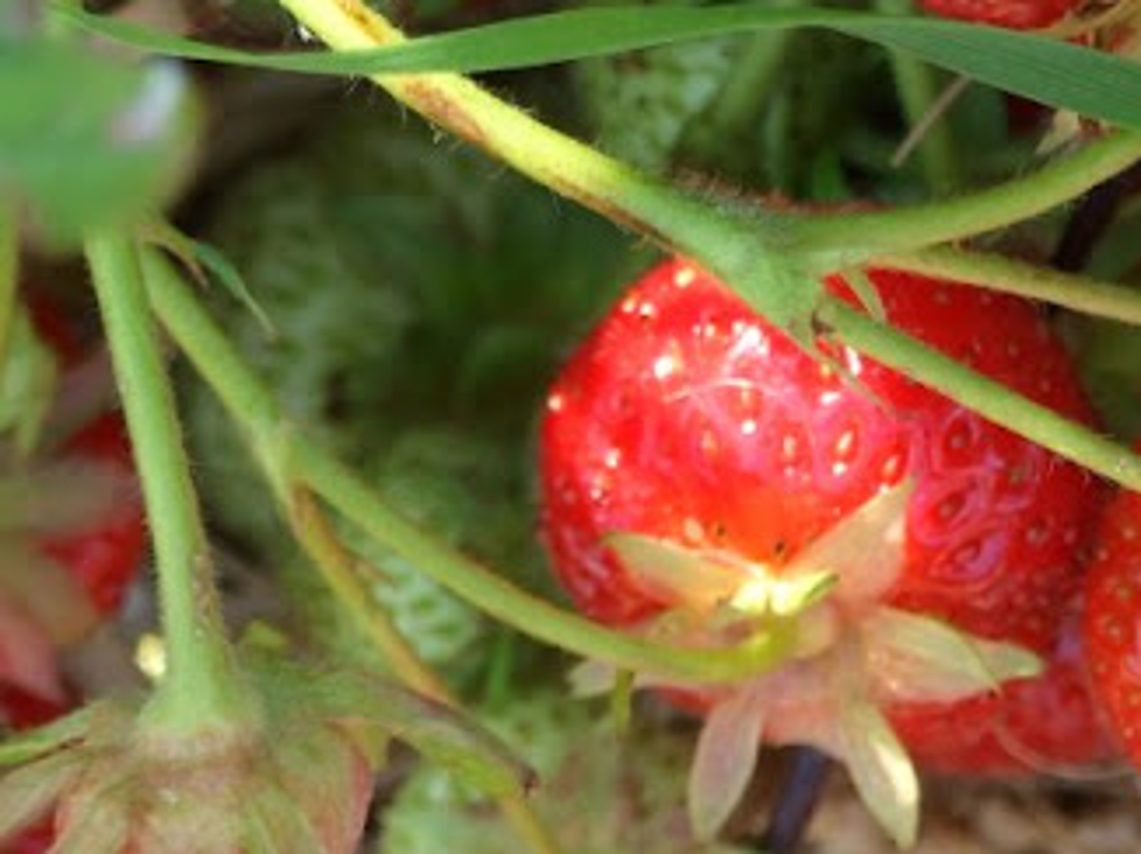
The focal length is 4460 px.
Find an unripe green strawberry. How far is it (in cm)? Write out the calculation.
Position in the image: (393, 302)
Endpoints: (190, 432), (558, 201)
Span in the image = √((558 − 190)² + (432 − 201)²) = 434 px
True span ≈ 2.8 cm
Distance from the camera = focal length × true span / span in the image = 4460 × 2.8 / 434 = 28.8 cm
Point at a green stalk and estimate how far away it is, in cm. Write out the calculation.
Position in the image: (414, 540)
Endpoints: (148, 281), (736, 680)
Span in the image = √((736 − 148)² + (680 − 281)²) = 711 px
True span ≈ 3.7 cm
Distance from the camera = focal length × true span / span in the image = 4460 × 3.7 / 711 = 23.2 cm
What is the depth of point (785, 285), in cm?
21.6
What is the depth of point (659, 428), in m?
0.248
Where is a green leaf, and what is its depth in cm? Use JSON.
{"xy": [897, 33], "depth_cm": 22.9}
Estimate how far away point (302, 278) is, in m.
0.286
